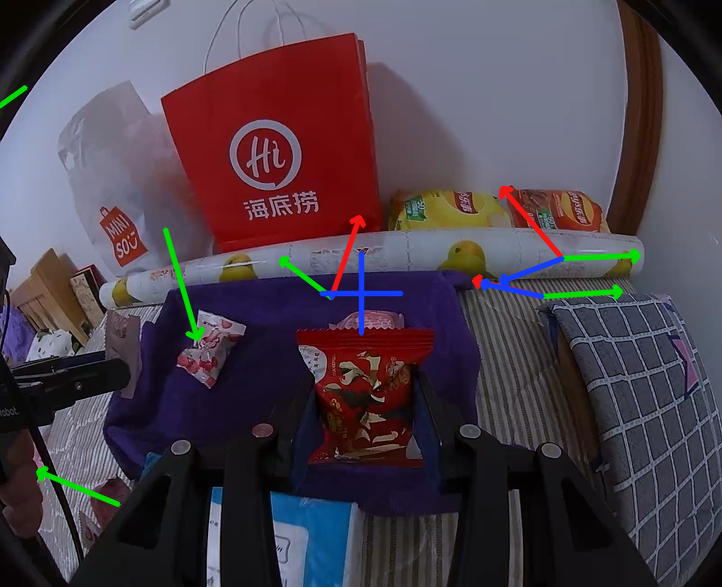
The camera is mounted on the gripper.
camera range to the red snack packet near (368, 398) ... 100 mm
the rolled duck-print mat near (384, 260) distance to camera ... 275 mm
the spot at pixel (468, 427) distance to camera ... 78 mm
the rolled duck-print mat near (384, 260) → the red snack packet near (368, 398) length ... 193 mm
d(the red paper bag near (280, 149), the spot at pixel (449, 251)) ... 204 mm
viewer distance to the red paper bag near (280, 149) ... 245 mm
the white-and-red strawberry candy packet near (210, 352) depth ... 237 mm
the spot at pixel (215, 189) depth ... 278 mm
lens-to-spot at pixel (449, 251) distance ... 267 mm
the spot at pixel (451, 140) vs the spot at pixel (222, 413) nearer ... the spot at pixel (222, 413)
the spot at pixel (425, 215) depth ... 331 mm
